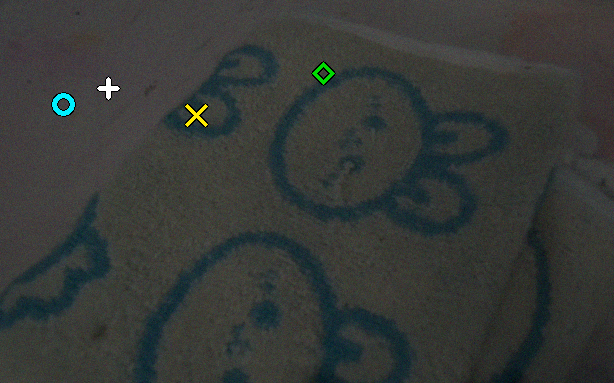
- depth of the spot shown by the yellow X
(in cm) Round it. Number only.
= 16
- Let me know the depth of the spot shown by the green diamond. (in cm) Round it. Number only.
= 15
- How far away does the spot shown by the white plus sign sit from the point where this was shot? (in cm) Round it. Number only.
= 22
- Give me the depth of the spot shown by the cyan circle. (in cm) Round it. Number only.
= 23
